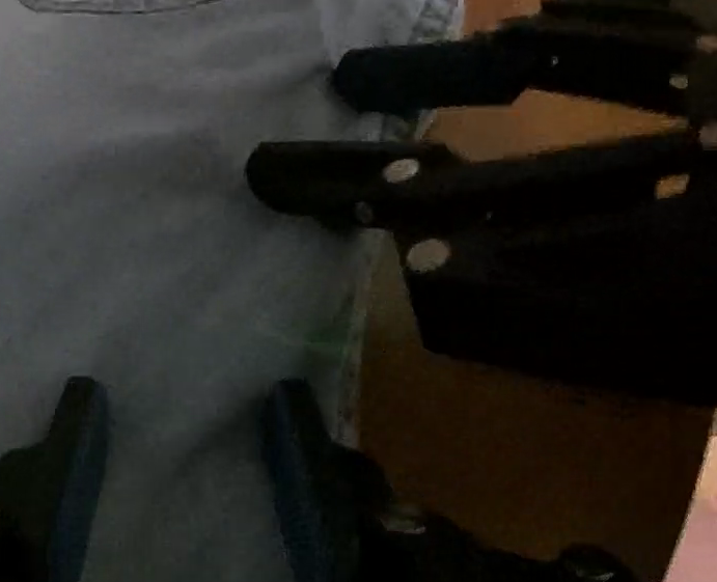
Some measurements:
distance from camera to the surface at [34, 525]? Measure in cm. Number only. 7.7
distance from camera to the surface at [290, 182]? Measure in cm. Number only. 14.7
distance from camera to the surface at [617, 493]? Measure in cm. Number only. 15.3
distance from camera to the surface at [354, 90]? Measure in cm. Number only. 17.8
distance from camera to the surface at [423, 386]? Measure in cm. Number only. 15.2
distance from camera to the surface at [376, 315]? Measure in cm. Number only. 15.5
